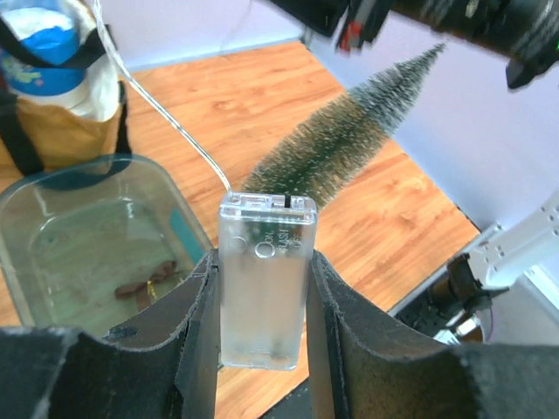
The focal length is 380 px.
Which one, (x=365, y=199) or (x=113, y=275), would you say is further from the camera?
(x=365, y=199)

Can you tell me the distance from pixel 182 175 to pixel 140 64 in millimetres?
314

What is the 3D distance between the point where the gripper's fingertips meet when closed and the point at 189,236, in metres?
0.453

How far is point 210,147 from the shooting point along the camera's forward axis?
2.513 ft

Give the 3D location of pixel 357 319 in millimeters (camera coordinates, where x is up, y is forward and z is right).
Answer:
(-24, 83, 17)

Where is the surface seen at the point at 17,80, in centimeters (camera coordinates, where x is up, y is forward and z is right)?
(17.8, 50.9, -36.3)

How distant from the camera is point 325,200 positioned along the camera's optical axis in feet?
1.753

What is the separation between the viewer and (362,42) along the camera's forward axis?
233 mm

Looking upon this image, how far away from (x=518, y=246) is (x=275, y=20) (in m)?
0.791

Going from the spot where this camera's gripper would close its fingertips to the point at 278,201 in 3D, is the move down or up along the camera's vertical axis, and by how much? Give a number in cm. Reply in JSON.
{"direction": "up", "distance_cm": 2.2}

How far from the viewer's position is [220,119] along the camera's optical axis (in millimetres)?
818

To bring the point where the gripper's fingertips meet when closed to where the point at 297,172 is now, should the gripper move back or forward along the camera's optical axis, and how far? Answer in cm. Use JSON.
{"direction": "forward", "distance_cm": 37.4}

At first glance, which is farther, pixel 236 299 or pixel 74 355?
pixel 236 299

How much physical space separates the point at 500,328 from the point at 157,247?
0.672 metres

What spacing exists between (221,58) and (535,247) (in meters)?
0.769

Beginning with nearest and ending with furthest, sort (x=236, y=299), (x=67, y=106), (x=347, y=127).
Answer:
(x=236, y=299) < (x=347, y=127) < (x=67, y=106)

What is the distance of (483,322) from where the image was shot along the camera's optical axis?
2.396 feet

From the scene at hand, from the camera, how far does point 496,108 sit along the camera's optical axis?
2.673ft

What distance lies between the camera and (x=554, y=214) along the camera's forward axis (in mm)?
473

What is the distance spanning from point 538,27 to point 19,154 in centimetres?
54.9

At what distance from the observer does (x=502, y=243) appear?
0.551 meters

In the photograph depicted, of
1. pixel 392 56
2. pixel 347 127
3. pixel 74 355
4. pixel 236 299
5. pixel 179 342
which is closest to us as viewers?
pixel 74 355

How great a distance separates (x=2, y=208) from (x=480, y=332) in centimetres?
82.0

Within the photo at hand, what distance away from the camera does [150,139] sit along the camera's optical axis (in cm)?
73.0

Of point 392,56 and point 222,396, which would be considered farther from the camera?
point 392,56

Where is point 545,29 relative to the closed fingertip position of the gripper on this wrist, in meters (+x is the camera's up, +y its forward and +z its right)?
(0.118, 0.060, 0.151)

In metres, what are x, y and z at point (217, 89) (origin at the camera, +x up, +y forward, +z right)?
(0.276, 0.866, -0.144)
